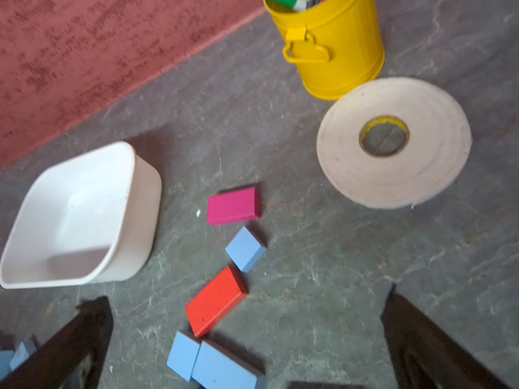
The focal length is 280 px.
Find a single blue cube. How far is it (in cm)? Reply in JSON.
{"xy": [246, 248], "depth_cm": 27.3}
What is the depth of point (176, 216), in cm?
35.5
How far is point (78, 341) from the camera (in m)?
0.08
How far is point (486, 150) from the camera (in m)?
0.22
